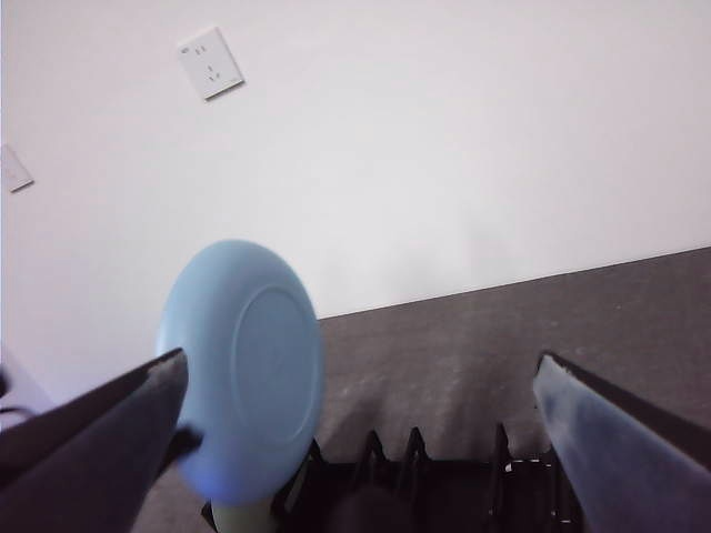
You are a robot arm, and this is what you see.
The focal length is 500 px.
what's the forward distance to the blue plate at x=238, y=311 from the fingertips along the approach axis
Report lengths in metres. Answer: ~0.193 m.
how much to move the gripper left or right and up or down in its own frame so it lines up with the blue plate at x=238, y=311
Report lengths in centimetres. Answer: Left by 8.6 cm, then down by 8.1 cm.
